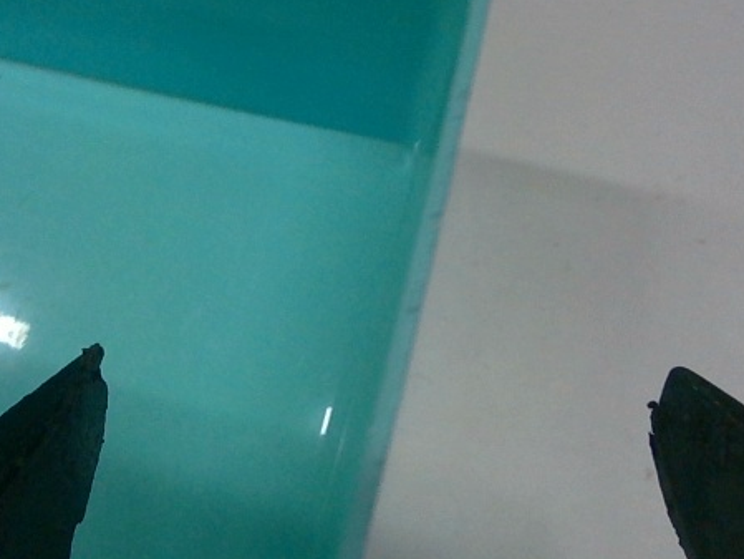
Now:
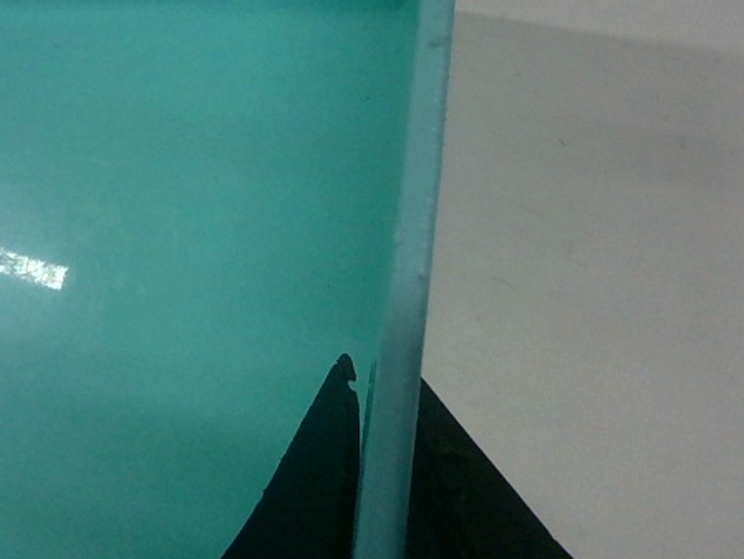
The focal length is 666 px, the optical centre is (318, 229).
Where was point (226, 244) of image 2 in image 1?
[247, 376]
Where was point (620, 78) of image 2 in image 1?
[556, 256]
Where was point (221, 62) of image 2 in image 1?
[246, 224]
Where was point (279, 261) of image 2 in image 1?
[289, 392]
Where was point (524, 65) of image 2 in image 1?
[483, 242]
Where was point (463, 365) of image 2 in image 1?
[429, 485]
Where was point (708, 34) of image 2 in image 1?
[623, 223]
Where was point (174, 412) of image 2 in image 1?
[203, 513]
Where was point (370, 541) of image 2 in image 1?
on the gripper
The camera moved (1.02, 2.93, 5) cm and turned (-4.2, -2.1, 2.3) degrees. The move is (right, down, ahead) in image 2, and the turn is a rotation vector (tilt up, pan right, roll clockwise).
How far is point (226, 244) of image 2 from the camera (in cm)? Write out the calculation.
Match in image 1: (247, 376)
Lens distortion: small
Without the rotation = (247, 376) rotated by (4.2, 2.1, -2.3) degrees = (277, 327)
Disparity in y = 327 - 244 = 83 px
Pixels from centre = 327 - 229 = 98 px
Depth = (focal length * move down - pixels from centre * move ahead) / disparity = (666 * 2.93 - 98 * 5) / 83 = (1951.38 - 490) / 83 = 1461.38 / 83 = 17.6 cm
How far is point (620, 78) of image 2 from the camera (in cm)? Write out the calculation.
Match in image 1: (556, 256)
Lens distortion: small
Without the rotation = (556, 256) rotated by (4.2, 2.1, -2.3) degrees = (584, 197)
Disparity in y = 197 - 78 = 119 px
Pixels from centre = 197 - 229 = -32 px
Depth = (focal length * move down - pixels from centre * move ahead) / disparity = (666 * 2.93 - (-32) * 5) / 119 = (1951.38 - (-160)) / 119 = 2111.38 / 119 = 17.7 cm
